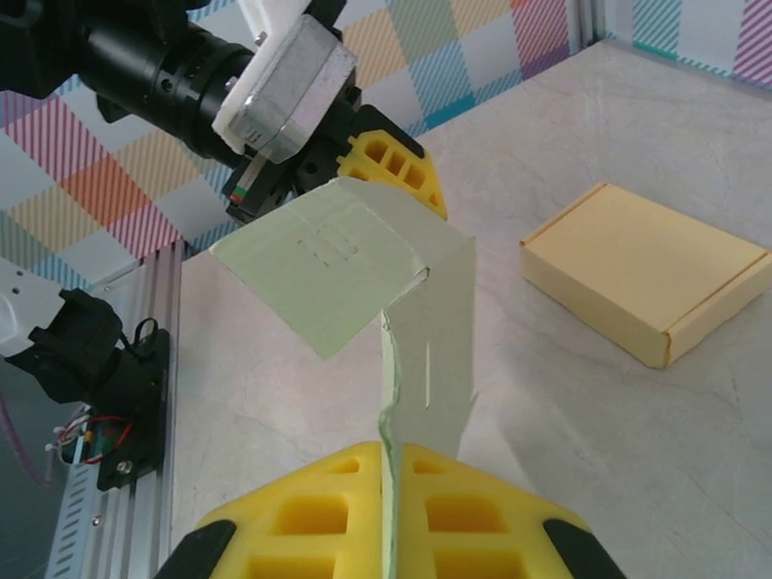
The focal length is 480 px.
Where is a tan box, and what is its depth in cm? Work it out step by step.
Pixel: (647, 274)
Opposite edges: (565, 210), (725, 320)
Apparent size = sqrt((725 - 565)^2 + (320 - 210)^2) = 194 px
True size: about 15.3 cm
Distance = focal length * true size / apparent size = 480 * 15.3 / 194 = 37.9 cm
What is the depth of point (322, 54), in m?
0.162
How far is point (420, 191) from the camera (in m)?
0.238
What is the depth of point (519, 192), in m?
0.536
